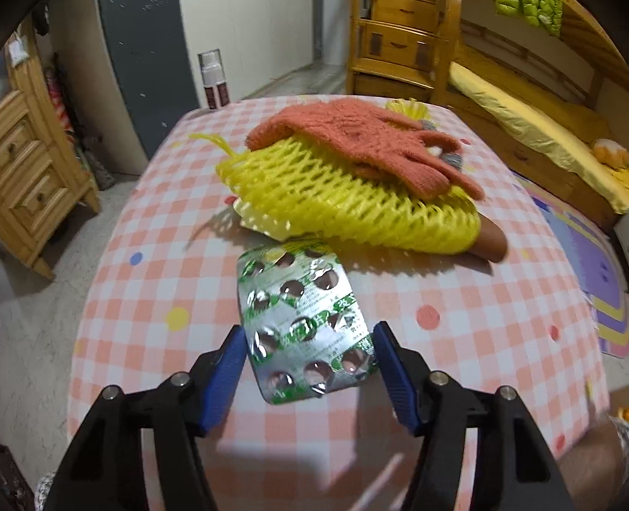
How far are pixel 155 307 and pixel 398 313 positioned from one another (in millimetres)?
144

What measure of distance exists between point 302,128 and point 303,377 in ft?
0.480

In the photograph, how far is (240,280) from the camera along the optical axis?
0.136 metres

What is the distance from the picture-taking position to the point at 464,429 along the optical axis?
48mm

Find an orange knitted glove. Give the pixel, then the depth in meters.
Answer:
(372, 135), 0.150 meters

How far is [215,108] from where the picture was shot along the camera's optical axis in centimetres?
30.0

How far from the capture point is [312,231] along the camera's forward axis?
13.9 centimetres

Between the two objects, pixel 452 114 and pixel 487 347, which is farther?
pixel 452 114

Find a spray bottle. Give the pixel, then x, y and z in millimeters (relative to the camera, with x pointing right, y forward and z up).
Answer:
(212, 78), at (-138, 265, 247)

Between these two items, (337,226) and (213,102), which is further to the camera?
(213,102)

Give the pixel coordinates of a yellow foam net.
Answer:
[343,197]

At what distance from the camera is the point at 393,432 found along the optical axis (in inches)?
3.70

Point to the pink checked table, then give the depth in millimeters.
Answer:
(146,279), 143 millimeters

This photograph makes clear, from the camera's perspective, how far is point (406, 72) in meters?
1.036

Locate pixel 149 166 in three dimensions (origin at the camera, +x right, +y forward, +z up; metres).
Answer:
(-0.185, 0.230, 0.104)

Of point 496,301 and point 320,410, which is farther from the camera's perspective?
point 496,301

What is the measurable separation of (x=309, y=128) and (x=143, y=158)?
1.034 meters

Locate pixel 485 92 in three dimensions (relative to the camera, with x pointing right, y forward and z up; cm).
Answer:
(79.6, 78.6, 77.3)

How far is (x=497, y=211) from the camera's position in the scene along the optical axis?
0.185 meters

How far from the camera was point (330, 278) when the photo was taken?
0.419ft

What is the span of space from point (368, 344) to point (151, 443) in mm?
127
